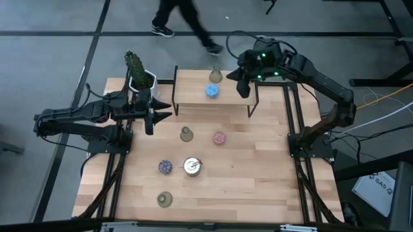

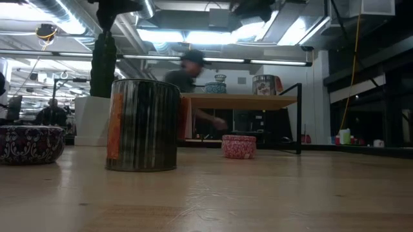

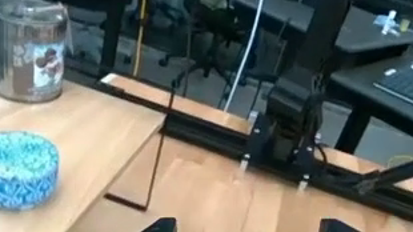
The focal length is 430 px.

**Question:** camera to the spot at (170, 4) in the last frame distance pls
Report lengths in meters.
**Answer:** 3.67 m

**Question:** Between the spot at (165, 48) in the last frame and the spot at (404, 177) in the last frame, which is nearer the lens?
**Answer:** the spot at (404, 177) in the last frame

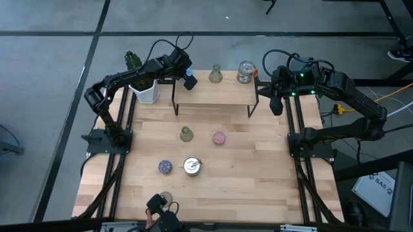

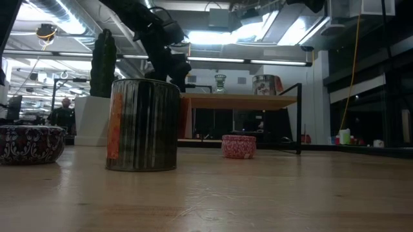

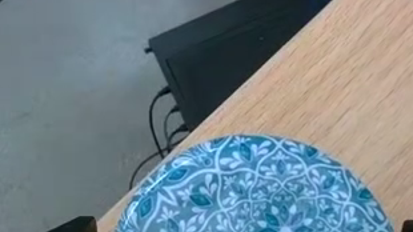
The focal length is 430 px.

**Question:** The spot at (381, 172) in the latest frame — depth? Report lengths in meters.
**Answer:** 0.13 m

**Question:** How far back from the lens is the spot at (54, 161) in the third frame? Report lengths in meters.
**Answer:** 0.33 m

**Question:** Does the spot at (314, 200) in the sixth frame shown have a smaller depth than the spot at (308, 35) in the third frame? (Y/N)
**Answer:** Y

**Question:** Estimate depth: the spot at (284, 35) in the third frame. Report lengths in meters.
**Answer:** 1.22 m

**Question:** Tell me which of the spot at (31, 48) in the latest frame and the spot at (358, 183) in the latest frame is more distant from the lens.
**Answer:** the spot at (31, 48) in the latest frame

